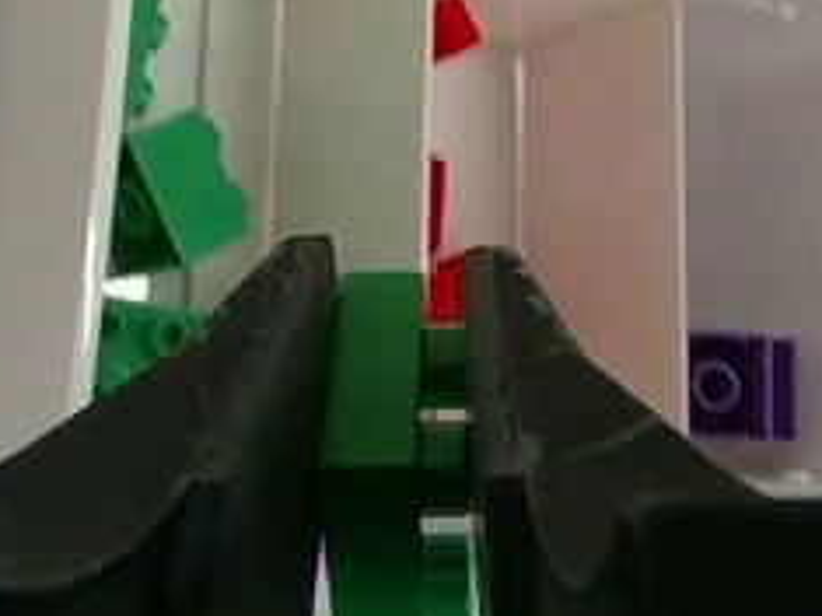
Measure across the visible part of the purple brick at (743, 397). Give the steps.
Actual size ~ 2.9 cm
Endpoints: (743, 334), (743, 435)
Size in the image = 435 - 334 = 101 px
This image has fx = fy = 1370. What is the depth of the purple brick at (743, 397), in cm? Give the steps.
Distance from the camera = focal length * actual size / size in the image = 1370 * 2.9 / 101 = 39.3 cm
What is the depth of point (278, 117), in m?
0.352
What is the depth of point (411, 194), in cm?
30.1
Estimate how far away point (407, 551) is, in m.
0.120
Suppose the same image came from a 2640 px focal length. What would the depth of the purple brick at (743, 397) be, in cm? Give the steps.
Distance from the camera = focal length * actual size / size in the image = 2640 * 2.9 / 101 = 75.8 cm
